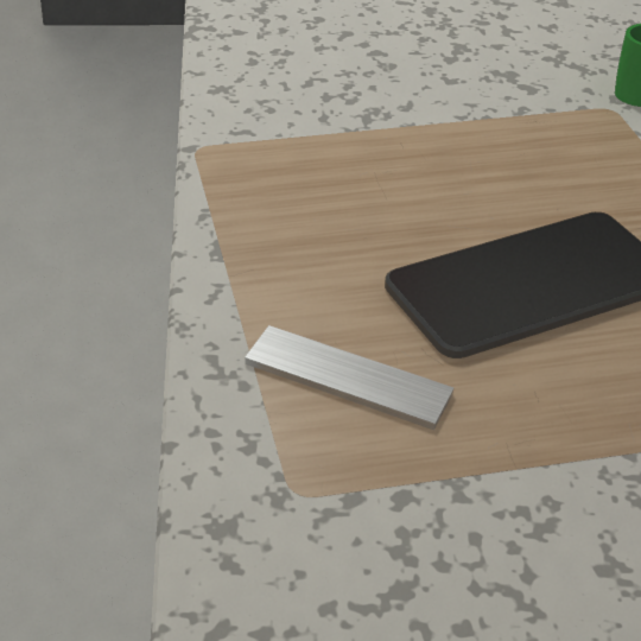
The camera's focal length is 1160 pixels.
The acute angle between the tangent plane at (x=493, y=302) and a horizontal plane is 0°.
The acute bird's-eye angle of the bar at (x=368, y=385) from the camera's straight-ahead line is 68°.
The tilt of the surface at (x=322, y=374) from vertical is 90°.
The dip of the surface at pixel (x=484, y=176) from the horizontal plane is 0°.
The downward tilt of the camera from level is 41°.
